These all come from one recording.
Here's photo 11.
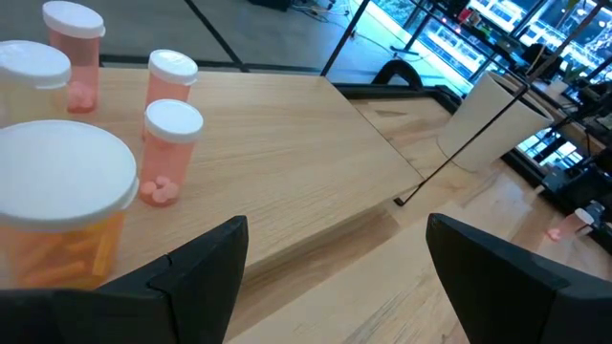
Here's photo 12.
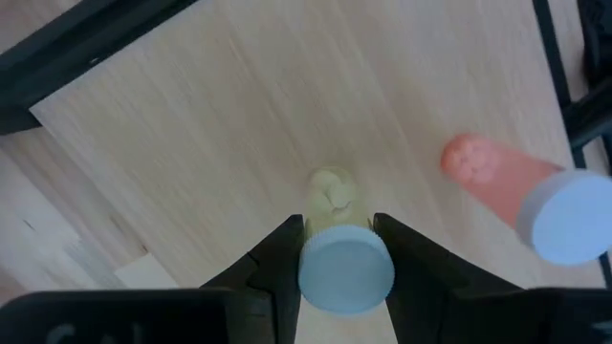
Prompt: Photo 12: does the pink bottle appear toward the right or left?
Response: Right

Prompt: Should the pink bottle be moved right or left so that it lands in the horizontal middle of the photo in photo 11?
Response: Right

